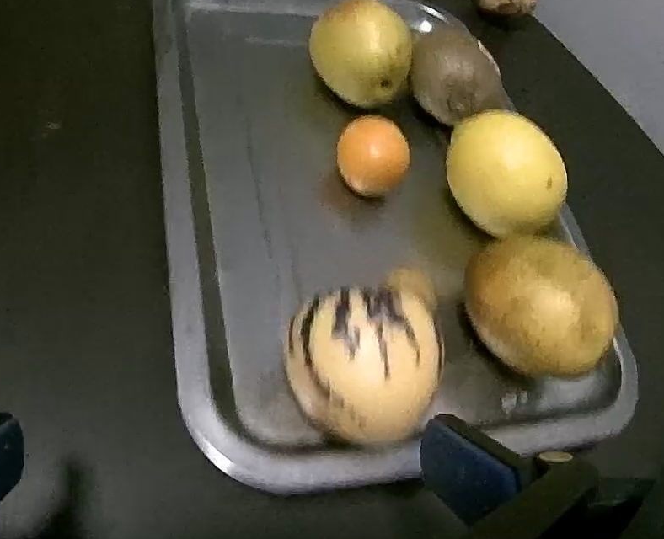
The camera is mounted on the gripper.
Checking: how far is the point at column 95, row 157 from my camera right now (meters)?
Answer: about 0.26 m
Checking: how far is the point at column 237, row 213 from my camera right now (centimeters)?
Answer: about 27 cm
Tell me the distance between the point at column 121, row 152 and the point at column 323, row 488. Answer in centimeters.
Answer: about 17 cm
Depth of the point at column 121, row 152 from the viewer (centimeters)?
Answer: about 27 cm
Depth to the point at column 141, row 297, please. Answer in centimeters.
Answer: about 23 cm
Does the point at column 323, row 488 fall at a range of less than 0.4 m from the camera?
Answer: yes
